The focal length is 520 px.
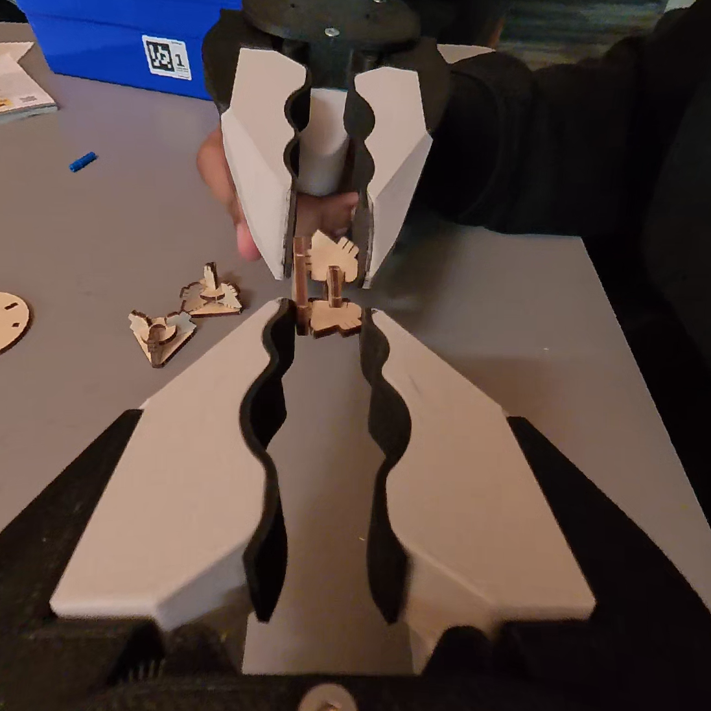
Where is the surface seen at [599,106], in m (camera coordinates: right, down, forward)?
(0.144, -0.149, 0.320)

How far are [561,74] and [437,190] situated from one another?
0.101 m

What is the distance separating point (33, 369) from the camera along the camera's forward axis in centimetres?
24.4

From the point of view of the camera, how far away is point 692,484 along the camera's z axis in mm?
232

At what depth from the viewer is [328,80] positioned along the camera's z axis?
0.701 ft

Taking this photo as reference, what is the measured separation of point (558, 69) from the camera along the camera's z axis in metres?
0.332

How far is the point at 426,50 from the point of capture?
21.5 cm

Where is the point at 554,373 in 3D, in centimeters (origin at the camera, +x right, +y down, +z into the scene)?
(9.7, 0.9, 26.2)

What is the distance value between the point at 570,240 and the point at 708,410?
0.149 meters

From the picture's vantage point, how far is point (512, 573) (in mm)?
68

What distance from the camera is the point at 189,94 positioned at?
1.505ft

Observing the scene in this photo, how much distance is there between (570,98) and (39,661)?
1.194ft

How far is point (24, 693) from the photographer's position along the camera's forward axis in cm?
5.4

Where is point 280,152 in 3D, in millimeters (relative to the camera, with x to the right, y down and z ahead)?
(-23, -62, 159)

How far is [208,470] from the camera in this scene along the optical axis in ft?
0.267
